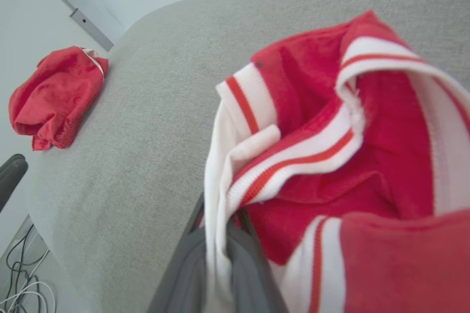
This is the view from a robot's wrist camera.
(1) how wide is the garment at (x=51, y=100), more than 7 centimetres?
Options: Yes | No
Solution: Yes
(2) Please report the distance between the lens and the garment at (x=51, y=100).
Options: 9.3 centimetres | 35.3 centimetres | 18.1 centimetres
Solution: 35.3 centimetres
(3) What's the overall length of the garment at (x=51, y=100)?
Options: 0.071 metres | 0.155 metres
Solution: 0.155 metres
